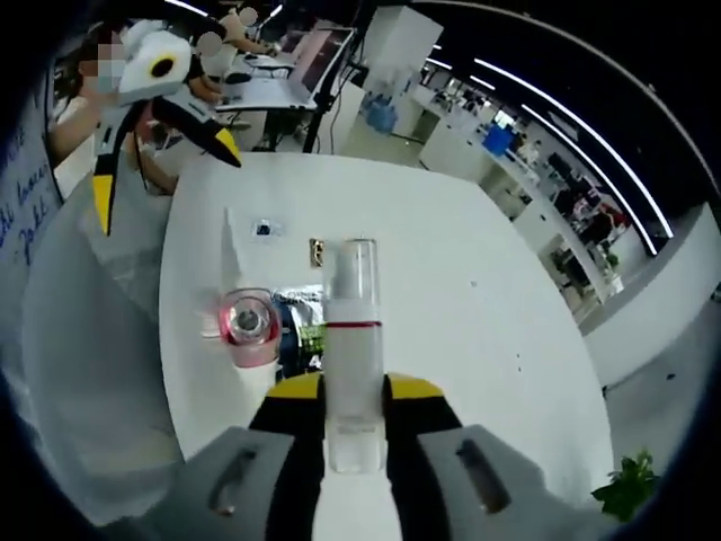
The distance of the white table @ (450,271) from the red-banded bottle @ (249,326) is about 17.7 inches.
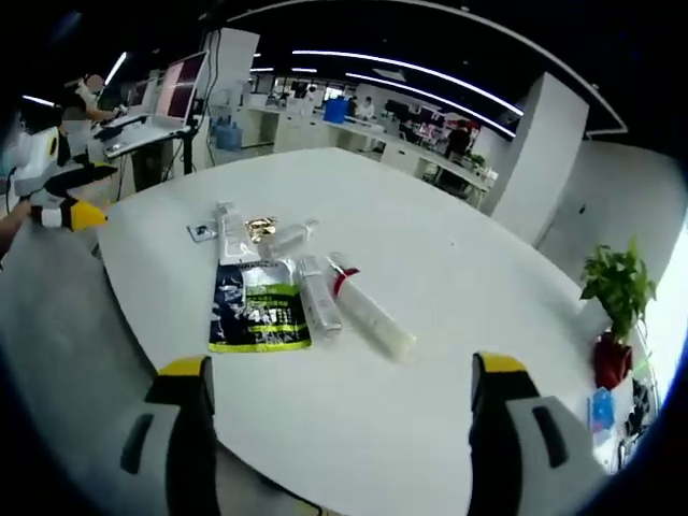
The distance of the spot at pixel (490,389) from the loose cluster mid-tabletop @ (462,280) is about 16.1 inches.
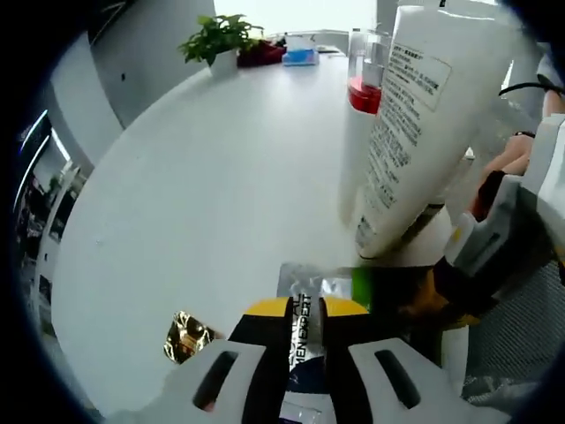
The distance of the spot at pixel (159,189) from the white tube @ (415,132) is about 13.1 inches.
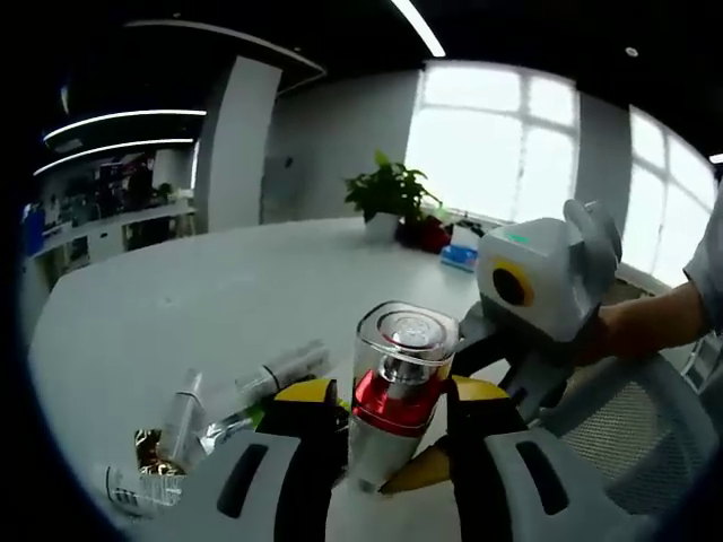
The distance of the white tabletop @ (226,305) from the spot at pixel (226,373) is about 7.1 inches.
